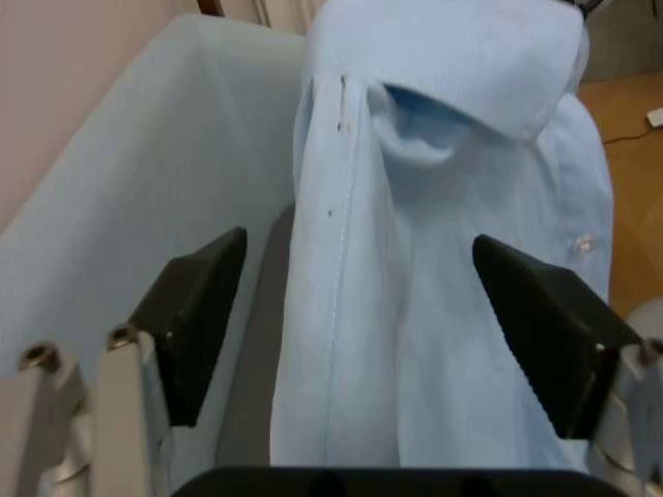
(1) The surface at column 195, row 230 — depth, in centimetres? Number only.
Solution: 64.4
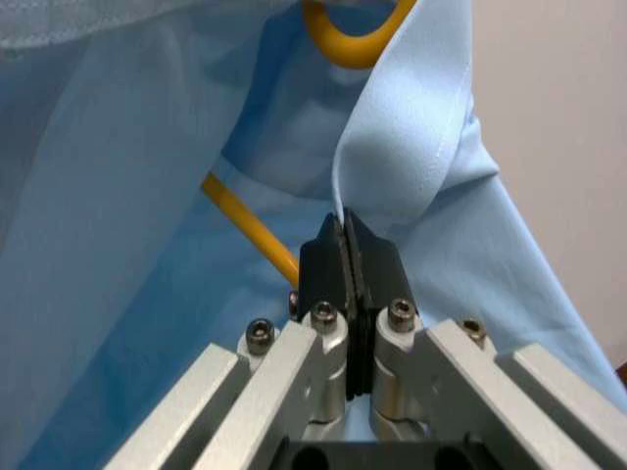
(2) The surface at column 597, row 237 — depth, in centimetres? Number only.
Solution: 53.6
